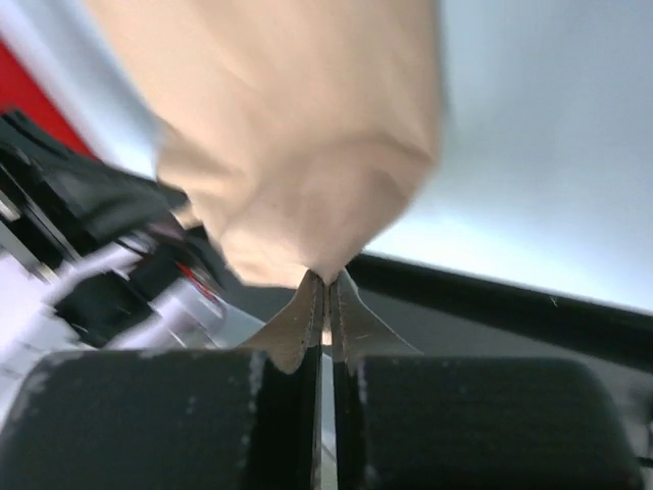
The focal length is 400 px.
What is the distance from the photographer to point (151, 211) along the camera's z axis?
285mm

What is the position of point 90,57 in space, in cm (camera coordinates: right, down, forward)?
(-18.1, -13.3, 29.8)

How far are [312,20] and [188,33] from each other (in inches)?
3.39

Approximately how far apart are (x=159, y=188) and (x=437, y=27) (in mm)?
224

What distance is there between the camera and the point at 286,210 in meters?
0.185

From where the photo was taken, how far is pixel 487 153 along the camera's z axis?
0.142 m

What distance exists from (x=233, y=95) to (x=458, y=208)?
0.424ft

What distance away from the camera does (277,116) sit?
194 mm

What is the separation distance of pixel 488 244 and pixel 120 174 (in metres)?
0.243

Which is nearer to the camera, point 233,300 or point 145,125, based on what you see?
point 145,125

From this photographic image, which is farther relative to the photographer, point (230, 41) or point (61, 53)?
point (61, 53)

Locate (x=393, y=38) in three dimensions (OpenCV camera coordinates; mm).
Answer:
(22, -64, 128)

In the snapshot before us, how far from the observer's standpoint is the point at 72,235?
0.260 meters

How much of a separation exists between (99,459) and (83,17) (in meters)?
0.320

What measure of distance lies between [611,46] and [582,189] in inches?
1.79

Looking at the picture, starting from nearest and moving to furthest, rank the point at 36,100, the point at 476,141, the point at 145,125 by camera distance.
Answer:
the point at 476,141, the point at 145,125, the point at 36,100

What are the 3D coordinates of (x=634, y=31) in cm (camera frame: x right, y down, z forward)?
(7.7, -4.9, 9.5)

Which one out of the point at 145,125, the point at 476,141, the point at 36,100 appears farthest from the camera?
the point at 36,100

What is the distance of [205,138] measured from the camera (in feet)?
0.817

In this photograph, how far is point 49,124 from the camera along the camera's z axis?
0.438 meters

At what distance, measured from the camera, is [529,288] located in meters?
0.171

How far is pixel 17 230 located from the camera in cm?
24.5
